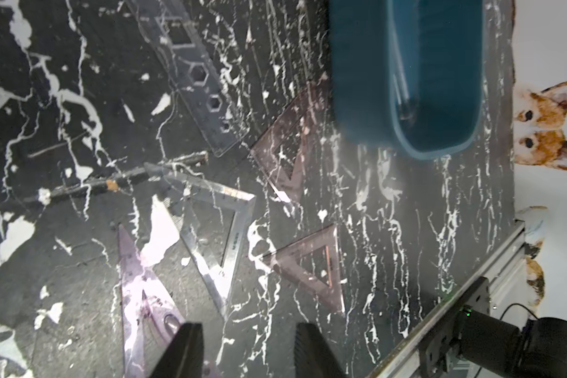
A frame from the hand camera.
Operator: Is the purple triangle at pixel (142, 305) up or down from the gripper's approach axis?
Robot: Down.
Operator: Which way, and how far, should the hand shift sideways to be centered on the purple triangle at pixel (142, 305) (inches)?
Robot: 2.6 inches left.
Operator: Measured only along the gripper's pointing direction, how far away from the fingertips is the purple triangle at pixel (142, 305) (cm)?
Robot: 7.2 centimetres.
